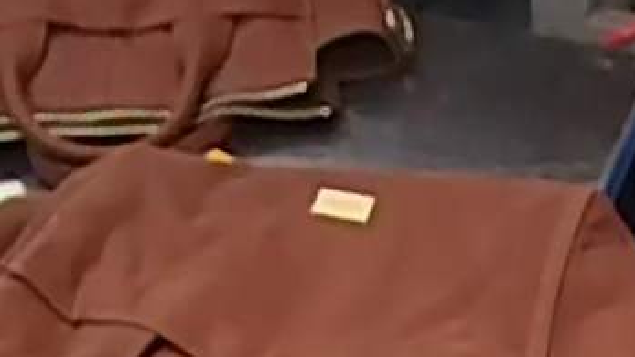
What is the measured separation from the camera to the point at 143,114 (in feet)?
2.449

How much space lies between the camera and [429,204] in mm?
646

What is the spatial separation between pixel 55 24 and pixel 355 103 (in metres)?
0.169

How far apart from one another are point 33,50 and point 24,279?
20.6 cm

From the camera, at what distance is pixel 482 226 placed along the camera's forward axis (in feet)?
2.022

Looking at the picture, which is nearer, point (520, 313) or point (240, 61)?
point (520, 313)

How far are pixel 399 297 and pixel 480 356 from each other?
49 mm

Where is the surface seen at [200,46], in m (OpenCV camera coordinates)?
(-0.062, -0.070, 0.765)

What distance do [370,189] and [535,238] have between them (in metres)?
0.090

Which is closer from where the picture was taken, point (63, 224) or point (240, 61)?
point (63, 224)

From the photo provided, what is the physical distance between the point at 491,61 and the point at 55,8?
24.3cm

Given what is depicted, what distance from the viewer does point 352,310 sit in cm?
62.0

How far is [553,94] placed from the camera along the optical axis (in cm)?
81.0

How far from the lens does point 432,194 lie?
25.54 inches

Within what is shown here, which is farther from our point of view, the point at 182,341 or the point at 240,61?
the point at 240,61

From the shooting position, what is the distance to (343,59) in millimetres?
783

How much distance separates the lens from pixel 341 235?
2.144 feet

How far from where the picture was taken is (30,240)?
0.610 m

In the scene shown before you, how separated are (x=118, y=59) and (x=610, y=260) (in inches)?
11.81

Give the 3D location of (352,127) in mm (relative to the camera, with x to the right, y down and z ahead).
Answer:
(18, -27, 764)

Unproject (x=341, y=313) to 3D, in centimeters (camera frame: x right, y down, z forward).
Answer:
(1.0, 5.8, 61.7)
